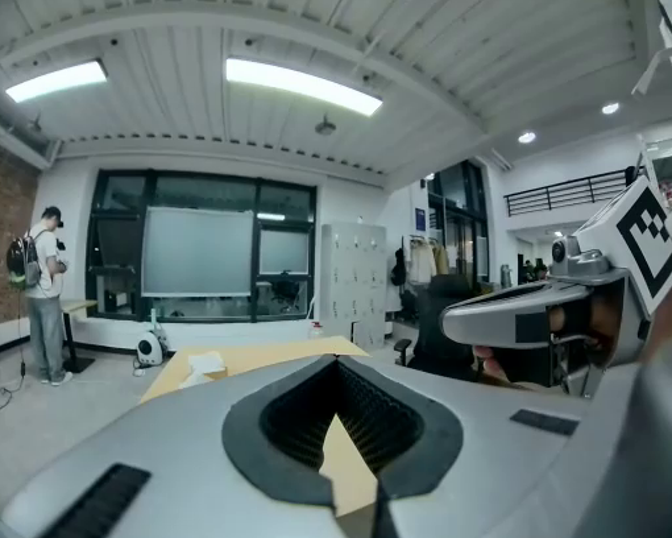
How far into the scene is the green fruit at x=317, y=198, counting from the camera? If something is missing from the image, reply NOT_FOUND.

NOT_FOUND

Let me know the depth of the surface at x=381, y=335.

9.1 ft

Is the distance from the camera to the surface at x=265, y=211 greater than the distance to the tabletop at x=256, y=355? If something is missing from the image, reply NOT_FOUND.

yes

